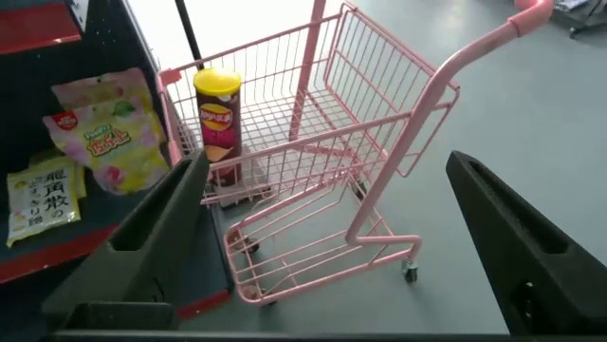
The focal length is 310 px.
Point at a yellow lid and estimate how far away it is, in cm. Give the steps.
Position in the image: (218, 82)
Endpoints: (193, 82), (241, 82)
Span in pixels = 241 - 193 = 48 px
Physical span ≈ 6.6 cm
Depth = focal length × physical span / span in pixels = 310 × 6.6 / 48 = 42.6 cm
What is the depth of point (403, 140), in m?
0.519
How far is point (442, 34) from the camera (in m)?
2.397
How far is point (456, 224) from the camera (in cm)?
125.6
